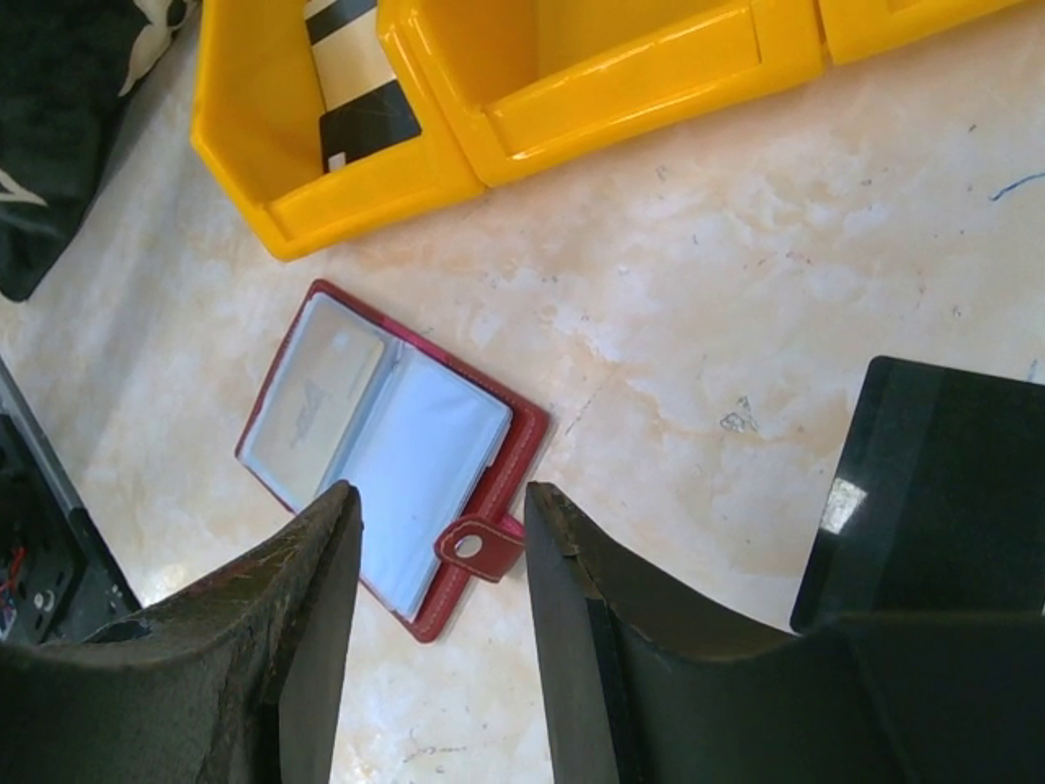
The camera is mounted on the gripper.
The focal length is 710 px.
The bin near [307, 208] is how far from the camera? 30.9 centimeters
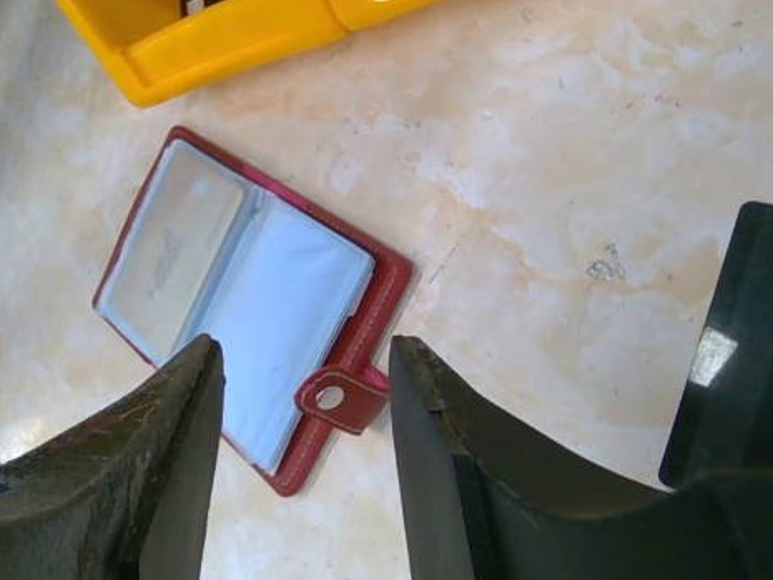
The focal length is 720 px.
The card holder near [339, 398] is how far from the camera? 23.9 centimeters
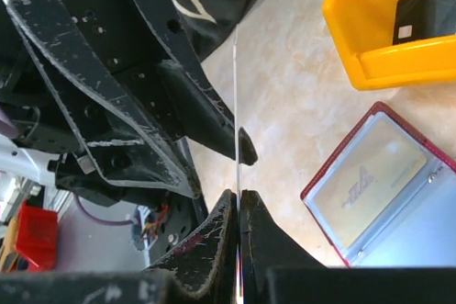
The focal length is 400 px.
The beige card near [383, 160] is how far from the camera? 28.0 centimeters
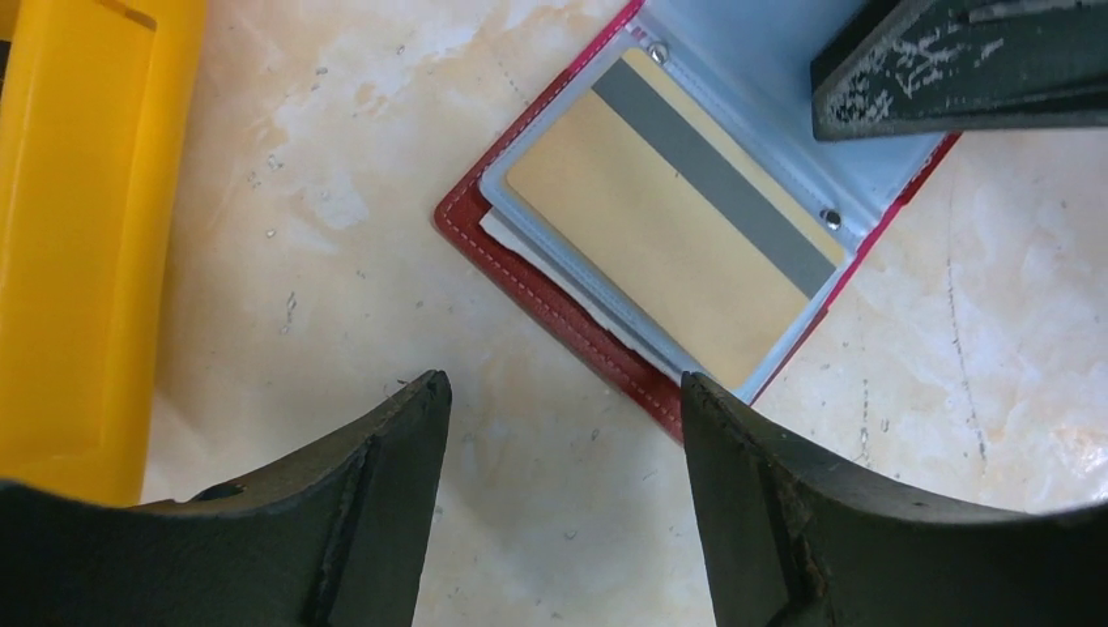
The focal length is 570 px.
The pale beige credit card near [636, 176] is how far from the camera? 15.5 centimeters
